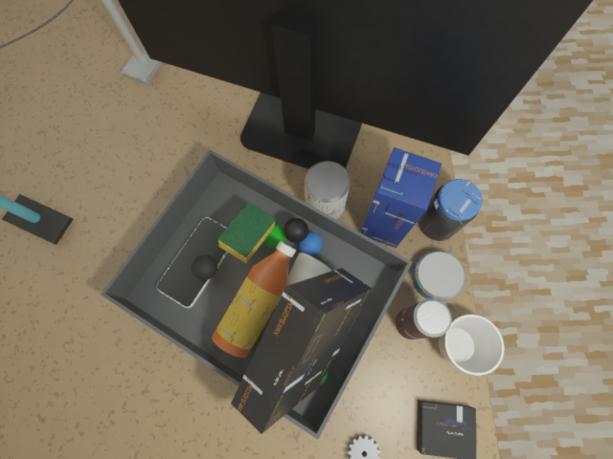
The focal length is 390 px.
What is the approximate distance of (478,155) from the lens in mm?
1618

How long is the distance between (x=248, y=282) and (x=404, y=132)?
1.212ft

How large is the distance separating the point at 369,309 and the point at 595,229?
4.338 ft

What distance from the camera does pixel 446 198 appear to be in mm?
605

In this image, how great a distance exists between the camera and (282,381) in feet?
1.50

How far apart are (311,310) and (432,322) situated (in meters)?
0.21

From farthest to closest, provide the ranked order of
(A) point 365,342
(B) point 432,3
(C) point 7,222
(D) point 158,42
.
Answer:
(C) point 7,222 > (D) point 158,42 > (A) point 365,342 > (B) point 432,3

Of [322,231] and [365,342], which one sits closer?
[365,342]

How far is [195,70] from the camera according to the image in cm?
72.9

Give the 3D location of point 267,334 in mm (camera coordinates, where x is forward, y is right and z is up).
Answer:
(465, -46, -125)

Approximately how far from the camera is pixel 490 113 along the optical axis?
22.20 inches

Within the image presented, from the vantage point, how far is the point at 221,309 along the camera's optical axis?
0.68 m

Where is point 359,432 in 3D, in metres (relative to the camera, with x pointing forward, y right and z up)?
(0.623, 0.085, -0.324)

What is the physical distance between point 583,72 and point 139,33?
1882 millimetres

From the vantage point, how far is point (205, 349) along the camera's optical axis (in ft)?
2.17

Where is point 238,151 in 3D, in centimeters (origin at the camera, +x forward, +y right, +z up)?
(77.5, -13.6, 15.5)

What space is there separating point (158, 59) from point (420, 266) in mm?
615

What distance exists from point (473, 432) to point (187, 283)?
51.9 centimetres

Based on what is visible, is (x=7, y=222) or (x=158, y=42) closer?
(x=158, y=42)

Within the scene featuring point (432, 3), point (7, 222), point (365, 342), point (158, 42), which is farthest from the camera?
point (7, 222)

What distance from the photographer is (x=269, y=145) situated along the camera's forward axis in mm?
767

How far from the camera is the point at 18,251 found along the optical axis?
2.361 ft
